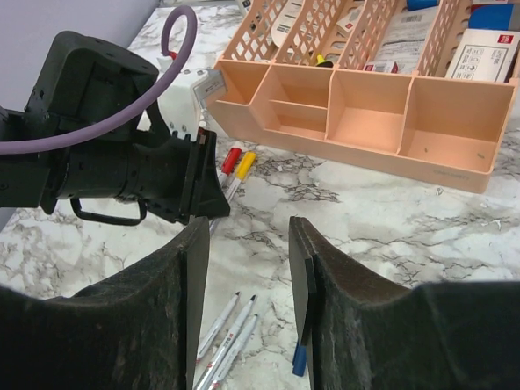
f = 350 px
Prompt: Which way, right or left in the camera view, would the yellow cap @ <249, 157> need to slide to close the horizontal gap with the blue cap @ <504, 16>?
Response: right

Prompt: Suppose the yellow cap @ <249, 157> is dragged straight away from the blue cap @ <504, 16>. Which way does it move in the camera's view, right or left?
Response: left

